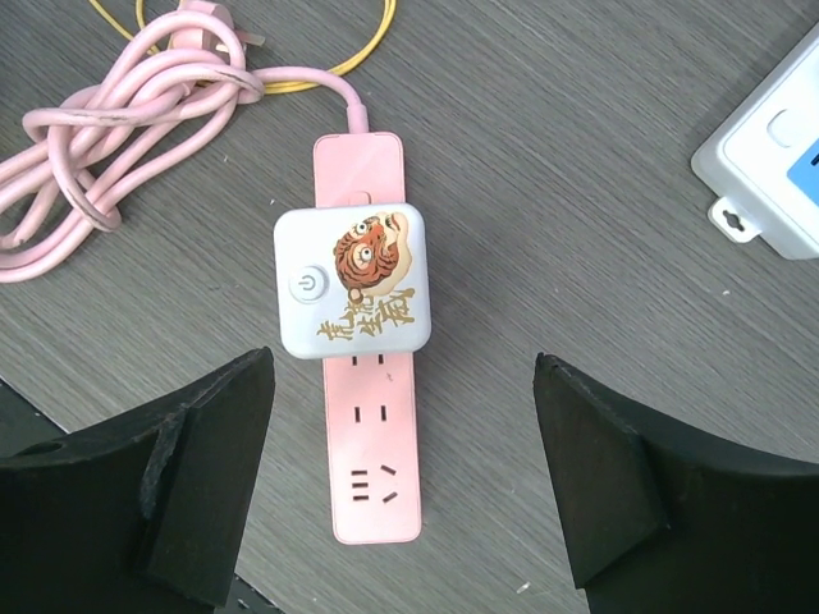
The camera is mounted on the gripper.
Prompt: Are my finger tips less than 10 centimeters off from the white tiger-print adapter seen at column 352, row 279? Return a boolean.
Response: True

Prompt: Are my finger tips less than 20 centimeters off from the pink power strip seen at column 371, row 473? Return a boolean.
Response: True

